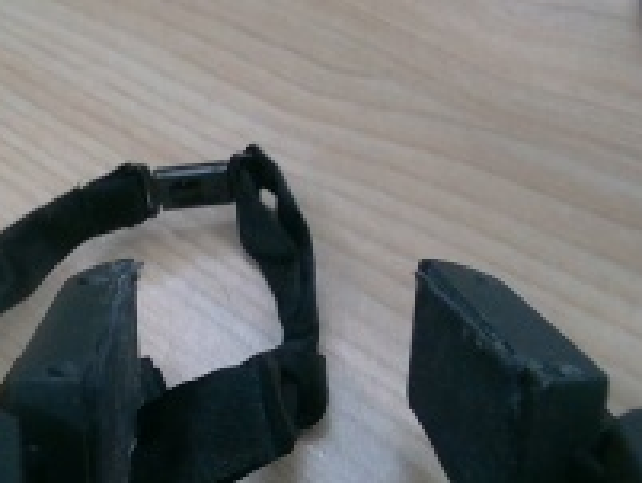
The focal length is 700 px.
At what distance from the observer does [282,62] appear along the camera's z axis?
188 millimetres

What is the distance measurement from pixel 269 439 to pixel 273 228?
51mm

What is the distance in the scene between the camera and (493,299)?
3.62 inches

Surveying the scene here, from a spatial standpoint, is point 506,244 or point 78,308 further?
point 506,244

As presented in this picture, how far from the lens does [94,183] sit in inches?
5.42

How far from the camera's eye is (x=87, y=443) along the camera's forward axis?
0.222 feet

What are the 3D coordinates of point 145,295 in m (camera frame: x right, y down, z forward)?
(-0.037, 0.011, 0.142)

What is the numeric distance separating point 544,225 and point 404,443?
0.06 meters

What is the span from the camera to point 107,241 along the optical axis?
15.1cm

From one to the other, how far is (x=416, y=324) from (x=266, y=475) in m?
0.04

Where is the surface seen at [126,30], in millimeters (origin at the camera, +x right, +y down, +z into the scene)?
(-58, -62, 202)

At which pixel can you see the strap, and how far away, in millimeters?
(257, 401), 96 millimeters

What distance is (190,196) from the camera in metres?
0.15

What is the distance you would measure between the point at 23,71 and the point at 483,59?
0.413 feet

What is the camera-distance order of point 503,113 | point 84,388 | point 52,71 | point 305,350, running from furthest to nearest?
point 52,71
point 503,113
point 305,350
point 84,388

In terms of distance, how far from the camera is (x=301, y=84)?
182 millimetres

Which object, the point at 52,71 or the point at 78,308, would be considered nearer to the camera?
the point at 78,308

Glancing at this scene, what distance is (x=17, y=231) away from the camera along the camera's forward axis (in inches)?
5.07
